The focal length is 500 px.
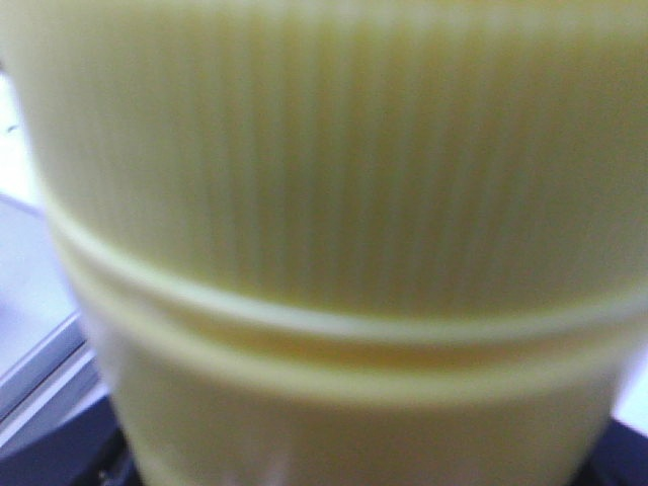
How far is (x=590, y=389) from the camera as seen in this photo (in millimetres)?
83

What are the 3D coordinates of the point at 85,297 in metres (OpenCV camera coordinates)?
(-0.034, 0.009, 0.072)

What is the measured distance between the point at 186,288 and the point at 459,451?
0.041 meters

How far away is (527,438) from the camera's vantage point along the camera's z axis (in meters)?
0.070

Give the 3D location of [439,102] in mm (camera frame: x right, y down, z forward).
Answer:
(11, -12, 48)

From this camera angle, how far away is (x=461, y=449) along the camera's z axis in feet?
0.217

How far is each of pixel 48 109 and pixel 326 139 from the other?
36 millimetres

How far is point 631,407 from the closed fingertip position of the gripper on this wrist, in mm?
193

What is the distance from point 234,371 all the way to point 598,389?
2.82 inches

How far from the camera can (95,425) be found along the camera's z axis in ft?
0.186

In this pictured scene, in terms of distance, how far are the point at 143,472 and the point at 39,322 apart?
0.171 metres

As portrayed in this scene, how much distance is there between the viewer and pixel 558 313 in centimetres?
6.7

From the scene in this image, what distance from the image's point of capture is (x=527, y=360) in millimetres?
64

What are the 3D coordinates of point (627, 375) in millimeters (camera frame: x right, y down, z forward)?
(65, 31, 107)

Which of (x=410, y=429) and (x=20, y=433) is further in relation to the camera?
(x=20, y=433)

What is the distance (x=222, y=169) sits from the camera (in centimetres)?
5.1

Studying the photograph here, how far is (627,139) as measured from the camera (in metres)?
0.052

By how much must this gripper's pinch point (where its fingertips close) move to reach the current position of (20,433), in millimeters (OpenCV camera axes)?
(-118, 46, 76)

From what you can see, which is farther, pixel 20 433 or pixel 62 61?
pixel 20 433

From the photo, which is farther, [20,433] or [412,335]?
[20,433]

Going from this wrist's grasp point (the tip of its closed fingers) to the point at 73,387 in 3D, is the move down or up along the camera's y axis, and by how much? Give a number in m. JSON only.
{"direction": "down", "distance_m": 0.034}

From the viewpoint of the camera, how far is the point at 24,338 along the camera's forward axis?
201 millimetres

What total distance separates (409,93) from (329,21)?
0.010 meters

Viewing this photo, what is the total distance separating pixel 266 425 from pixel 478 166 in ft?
0.110

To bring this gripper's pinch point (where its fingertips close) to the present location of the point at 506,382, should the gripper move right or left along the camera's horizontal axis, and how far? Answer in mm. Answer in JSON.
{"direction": "right", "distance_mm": 19}
